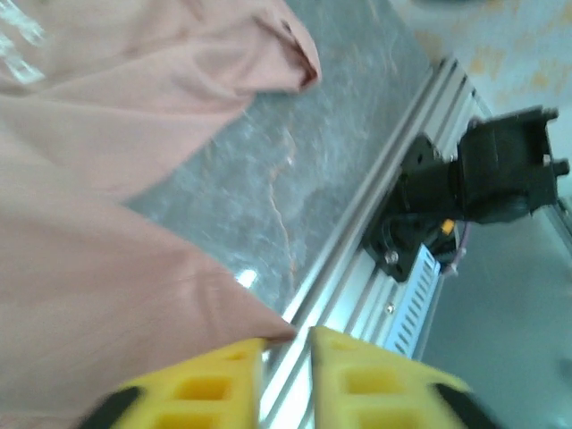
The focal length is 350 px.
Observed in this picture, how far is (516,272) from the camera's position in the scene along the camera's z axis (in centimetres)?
54.2

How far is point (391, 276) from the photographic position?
1.195 ft

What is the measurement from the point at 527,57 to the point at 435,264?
1.187ft

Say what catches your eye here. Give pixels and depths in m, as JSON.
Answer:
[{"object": "t-shirt", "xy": [135, 296], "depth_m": 0.212}]

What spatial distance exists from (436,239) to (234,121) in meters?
0.29

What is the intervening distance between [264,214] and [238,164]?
0.153 feet

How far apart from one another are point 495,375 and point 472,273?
0.13 meters

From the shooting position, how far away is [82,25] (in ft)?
0.77

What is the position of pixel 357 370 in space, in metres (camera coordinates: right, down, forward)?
(0.015, 0.031, 0.071)

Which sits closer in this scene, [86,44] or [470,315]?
[86,44]

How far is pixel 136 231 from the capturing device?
0.21 m

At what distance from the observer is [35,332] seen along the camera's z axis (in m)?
0.18

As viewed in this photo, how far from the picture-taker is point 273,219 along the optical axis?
29.4cm

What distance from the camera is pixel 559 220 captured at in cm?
69.7

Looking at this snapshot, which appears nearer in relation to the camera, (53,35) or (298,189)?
(53,35)

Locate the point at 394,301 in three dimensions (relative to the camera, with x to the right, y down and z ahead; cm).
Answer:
(11.6, 8.9, 36.1)

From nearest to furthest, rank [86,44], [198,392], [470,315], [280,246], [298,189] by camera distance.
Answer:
[198,392], [86,44], [280,246], [298,189], [470,315]

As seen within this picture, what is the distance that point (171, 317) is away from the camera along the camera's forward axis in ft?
0.72
